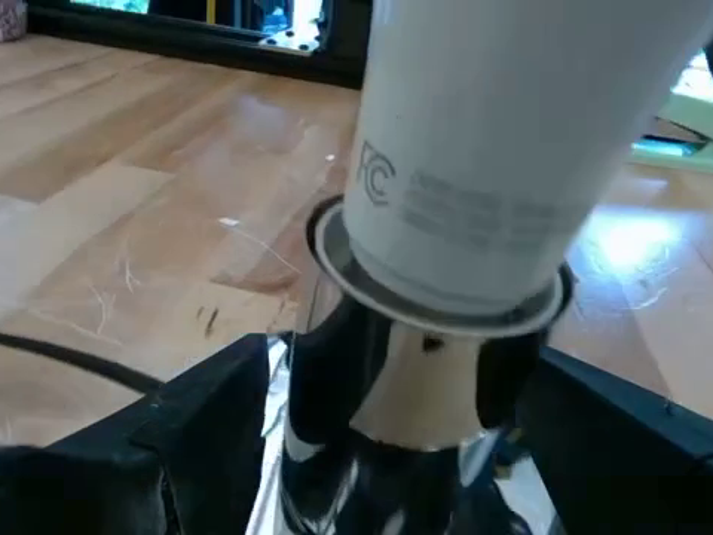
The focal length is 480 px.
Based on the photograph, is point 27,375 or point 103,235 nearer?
point 27,375

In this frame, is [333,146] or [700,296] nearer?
[700,296]

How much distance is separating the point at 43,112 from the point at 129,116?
54 millimetres

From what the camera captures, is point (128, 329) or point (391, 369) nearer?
point (391, 369)

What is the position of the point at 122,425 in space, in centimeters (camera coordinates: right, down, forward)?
(-3.2, 2.2, 6.3)

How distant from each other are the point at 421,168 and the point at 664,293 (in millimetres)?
219

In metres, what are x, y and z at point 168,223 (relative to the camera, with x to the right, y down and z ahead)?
(-0.090, -0.021, 0.225)

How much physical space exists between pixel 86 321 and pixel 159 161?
0.141m

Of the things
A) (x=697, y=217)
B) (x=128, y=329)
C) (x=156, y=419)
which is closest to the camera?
(x=156, y=419)

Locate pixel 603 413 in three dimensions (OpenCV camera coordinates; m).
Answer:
(0.036, 0.021, 0.071)

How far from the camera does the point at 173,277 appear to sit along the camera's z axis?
0.633 feet

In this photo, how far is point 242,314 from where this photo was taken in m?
0.182

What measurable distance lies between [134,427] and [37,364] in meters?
0.111

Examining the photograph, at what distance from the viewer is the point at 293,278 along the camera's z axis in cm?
20.6

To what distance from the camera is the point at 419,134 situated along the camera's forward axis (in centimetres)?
5.7

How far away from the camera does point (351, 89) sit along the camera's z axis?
1.502 feet

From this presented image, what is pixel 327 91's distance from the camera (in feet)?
1.461

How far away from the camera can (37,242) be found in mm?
196

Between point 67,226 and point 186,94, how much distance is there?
214 mm

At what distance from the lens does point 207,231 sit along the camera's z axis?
226 millimetres

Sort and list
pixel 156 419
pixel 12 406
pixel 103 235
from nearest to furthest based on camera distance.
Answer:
pixel 156 419 → pixel 12 406 → pixel 103 235

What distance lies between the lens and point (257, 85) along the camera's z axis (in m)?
0.430
